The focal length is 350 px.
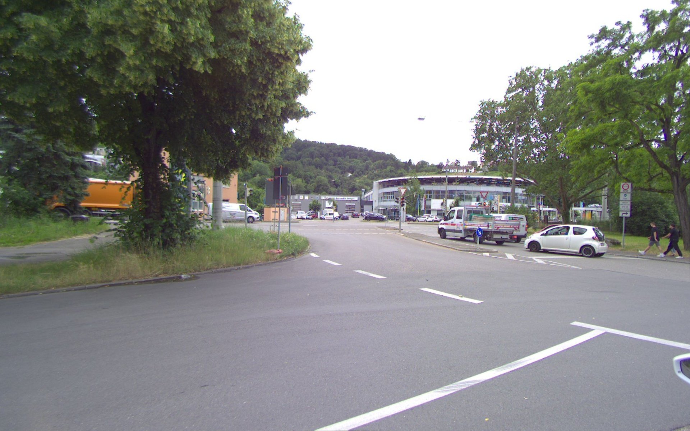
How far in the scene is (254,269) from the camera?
391 inches

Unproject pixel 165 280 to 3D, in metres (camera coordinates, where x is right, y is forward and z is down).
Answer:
(-4.34, 8.41, 1.42)

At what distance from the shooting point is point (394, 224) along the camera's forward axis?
35.7 meters

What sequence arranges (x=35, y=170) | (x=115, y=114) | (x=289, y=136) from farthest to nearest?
(x=35, y=170), (x=289, y=136), (x=115, y=114)

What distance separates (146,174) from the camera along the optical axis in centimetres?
1056

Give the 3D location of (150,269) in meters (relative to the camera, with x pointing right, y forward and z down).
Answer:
(-4.92, 8.83, 1.24)

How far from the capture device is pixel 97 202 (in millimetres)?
27133

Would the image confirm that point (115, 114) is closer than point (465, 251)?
Yes

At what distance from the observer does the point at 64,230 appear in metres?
18.0

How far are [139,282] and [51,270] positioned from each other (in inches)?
95.7

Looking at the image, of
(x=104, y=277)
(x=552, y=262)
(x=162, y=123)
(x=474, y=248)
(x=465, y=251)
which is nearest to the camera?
(x=104, y=277)

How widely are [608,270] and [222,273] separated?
36.6ft

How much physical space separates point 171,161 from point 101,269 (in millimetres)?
3950

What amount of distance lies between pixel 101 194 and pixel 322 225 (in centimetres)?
1732

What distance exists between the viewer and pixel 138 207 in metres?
10.9

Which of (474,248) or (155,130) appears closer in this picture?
(155,130)

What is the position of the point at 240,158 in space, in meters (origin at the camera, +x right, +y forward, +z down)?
(-4.02, 13.31, -2.16)

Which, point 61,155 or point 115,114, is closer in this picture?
point 115,114

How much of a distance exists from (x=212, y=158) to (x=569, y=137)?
2155 centimetres

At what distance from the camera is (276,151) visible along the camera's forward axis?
13626 mm

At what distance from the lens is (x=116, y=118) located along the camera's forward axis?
446 inches

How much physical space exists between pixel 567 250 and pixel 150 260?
1811cm

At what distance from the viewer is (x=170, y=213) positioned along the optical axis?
1068 centimetres
